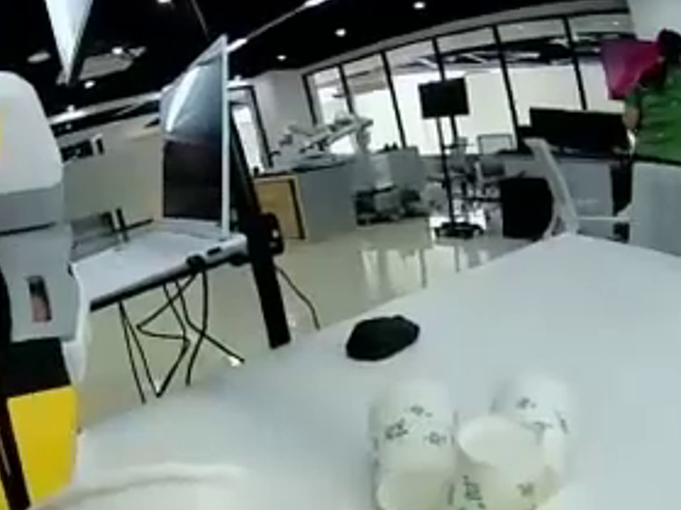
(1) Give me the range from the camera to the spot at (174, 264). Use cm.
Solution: 54.7 centimeters
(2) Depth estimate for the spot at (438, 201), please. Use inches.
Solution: 200.5 inches
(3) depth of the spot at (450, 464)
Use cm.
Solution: 32.1 centimeters
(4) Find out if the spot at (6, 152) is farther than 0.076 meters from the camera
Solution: Yes
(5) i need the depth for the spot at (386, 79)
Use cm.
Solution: 580.5 centimeters
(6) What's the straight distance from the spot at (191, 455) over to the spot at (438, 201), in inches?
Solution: 190.9 inches
